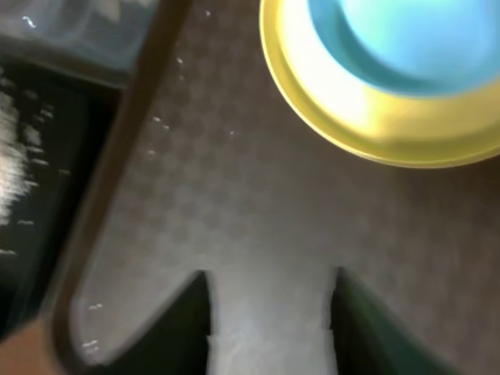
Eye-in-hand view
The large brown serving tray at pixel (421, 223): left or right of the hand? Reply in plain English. With the gripper as reference, the large brown serving tray at pixel (421, 223) sits to the right.
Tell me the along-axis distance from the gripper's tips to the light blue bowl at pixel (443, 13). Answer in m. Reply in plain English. The remaining forward travel before the fingers are even with the light blue bowl at pixel (443, 13) is 0.173 m.
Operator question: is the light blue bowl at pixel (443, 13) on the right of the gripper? yes
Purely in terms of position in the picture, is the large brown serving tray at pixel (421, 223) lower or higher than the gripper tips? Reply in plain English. In the picture, the large brown serving tray at pixel (421, 223) appears higher than the gripper tips.
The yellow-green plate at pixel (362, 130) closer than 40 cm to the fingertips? yes
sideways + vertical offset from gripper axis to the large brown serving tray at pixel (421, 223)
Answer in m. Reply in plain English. Aligning the claw with the large brown serving tray at pixel (421, 223) in gripper coordinates takes 0.093 m to the right and 0.055 m down.
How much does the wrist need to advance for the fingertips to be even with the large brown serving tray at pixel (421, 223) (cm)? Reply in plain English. The forward offset of the large brown serving tray at pixel (421, 223) from the gripper's fingertips along the gripper's axis is 11.9 cm.
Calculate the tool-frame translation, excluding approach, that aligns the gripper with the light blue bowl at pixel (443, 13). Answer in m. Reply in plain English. To center the light blue bowl at pixel (443, 13) on the tool axis, the gripper moves 0.107 m to the right and 0.059 m up.
